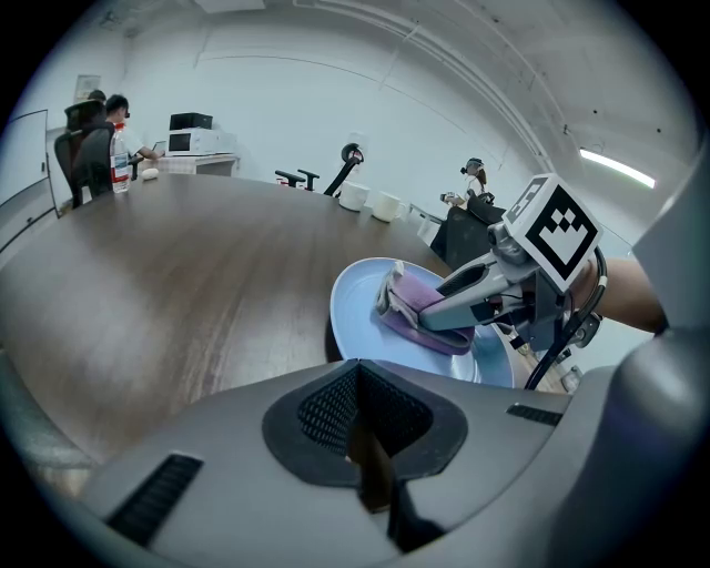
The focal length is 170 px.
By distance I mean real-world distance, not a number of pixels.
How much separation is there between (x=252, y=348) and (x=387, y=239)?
1.372 ft

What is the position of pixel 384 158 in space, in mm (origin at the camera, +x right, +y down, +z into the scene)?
(419, -1819, 2144)

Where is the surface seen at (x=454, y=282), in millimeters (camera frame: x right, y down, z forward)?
(125, 2, 197)

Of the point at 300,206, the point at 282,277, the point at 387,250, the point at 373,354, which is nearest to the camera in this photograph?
the point at 373,354

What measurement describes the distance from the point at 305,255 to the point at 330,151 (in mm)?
2527

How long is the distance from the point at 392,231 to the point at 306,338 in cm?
47.2

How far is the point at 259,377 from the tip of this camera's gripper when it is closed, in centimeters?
8.8

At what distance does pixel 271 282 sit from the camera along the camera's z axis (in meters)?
0.195

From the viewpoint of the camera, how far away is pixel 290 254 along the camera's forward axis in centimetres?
25.3

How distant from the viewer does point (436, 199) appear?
255.3 centimetres

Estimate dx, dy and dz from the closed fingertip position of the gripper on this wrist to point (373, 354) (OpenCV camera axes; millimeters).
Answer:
(9, 19, 47)

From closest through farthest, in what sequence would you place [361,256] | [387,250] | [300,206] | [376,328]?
[376,328] → [361,256] → [387,250] → [300,206]

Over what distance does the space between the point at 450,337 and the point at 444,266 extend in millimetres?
342

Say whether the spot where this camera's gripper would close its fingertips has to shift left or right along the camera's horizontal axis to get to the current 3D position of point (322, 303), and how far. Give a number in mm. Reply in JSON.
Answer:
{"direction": "left", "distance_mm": 48}

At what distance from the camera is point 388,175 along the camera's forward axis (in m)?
2.291

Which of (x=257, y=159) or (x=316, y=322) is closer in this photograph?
(x=316, y=322)

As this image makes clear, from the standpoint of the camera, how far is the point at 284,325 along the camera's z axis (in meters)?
0.158

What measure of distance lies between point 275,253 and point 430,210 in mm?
3028

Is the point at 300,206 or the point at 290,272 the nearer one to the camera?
the point at 290,272

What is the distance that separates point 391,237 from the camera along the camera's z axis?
476mm

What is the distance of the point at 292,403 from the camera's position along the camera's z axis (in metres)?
0.056

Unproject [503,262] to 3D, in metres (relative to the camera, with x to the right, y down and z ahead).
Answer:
(0.146, -0.018, 0.135)

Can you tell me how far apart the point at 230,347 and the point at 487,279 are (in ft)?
0.799

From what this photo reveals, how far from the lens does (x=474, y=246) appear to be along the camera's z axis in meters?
0.774

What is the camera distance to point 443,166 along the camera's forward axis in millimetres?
2280

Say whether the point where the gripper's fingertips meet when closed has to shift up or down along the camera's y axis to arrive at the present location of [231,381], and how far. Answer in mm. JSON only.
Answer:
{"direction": "down", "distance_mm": 24}

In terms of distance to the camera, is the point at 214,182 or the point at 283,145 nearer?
the point at 214,182
